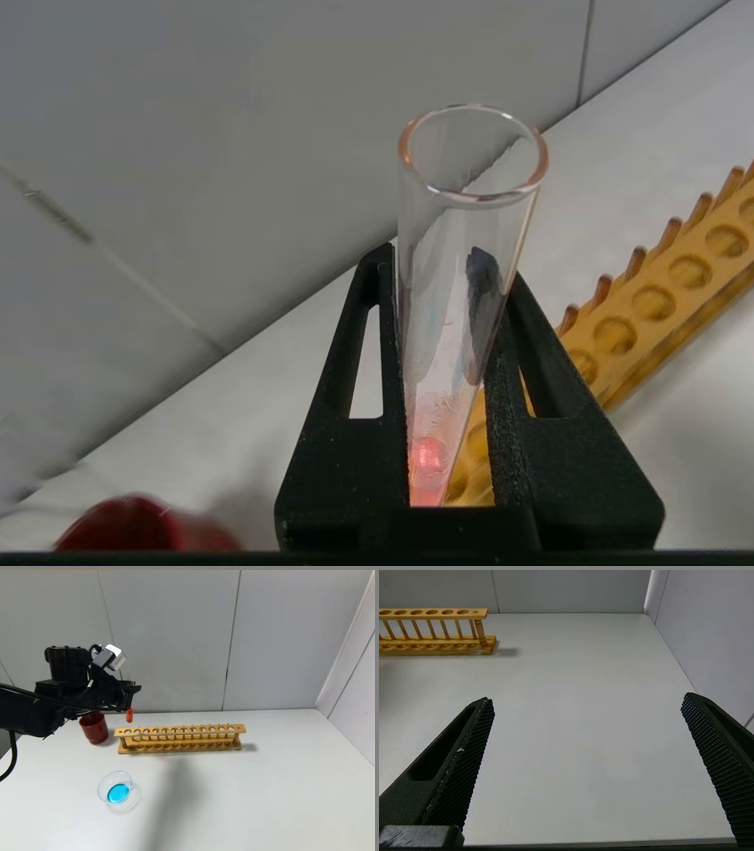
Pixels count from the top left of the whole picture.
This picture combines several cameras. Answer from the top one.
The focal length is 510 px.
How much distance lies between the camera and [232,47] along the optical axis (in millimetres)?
271

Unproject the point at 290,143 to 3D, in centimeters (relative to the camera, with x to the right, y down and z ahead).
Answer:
(-5.6, -9.1, 33.1)

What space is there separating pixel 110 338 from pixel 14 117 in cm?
16.5

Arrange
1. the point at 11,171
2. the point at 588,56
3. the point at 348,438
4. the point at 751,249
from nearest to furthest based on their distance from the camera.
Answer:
the point at 348,438
the point at 11,171
the point at 751,249
the point at 588,56

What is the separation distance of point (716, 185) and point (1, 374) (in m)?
0.53

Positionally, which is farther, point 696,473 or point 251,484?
point 251,484

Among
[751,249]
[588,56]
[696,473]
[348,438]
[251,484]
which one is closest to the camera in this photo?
[348,438]

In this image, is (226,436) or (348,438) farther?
(226,436)

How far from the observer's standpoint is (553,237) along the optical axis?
1.337ft

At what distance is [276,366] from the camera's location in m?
0.41

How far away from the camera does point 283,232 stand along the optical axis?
0.38 meters

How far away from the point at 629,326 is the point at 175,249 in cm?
28.1

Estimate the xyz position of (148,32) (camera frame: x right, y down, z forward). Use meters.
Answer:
(-0.110, -0.121, 0.245)

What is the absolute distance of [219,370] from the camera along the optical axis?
1.369 ft

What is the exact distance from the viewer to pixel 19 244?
278mm

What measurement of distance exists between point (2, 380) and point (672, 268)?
0.42m

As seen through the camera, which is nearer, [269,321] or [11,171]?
[11,171]

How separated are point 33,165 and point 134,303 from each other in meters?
0.12

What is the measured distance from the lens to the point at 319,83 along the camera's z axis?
1.027 ft

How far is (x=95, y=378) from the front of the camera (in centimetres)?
37.1

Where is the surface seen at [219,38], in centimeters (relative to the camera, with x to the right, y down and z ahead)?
(-8.2, -12.8, 26.4)

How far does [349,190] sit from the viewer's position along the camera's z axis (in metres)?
0.39

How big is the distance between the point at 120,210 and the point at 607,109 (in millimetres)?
420
